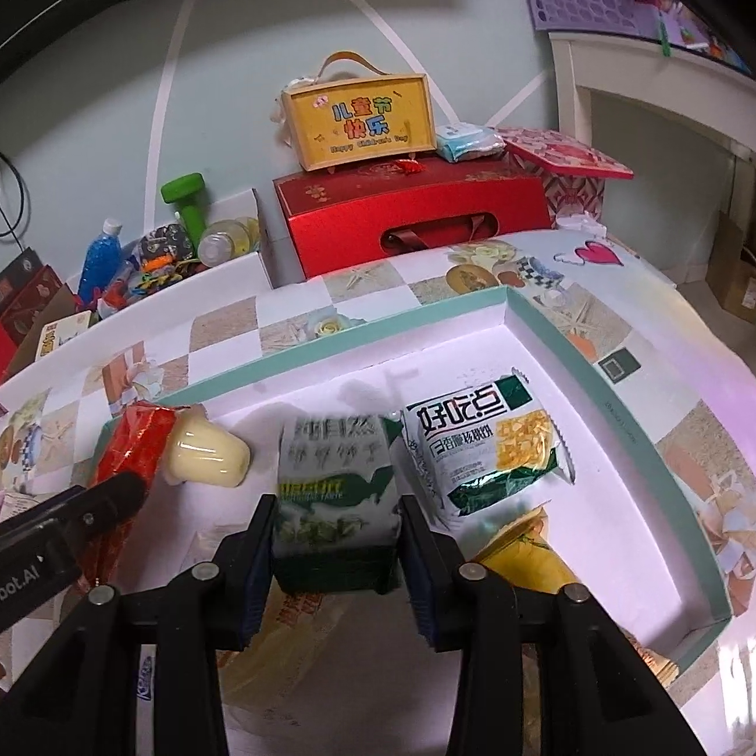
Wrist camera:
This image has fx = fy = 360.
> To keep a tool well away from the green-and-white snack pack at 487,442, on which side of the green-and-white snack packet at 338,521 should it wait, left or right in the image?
left
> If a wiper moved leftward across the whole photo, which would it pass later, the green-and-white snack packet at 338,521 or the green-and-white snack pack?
the green-and-white snack packet
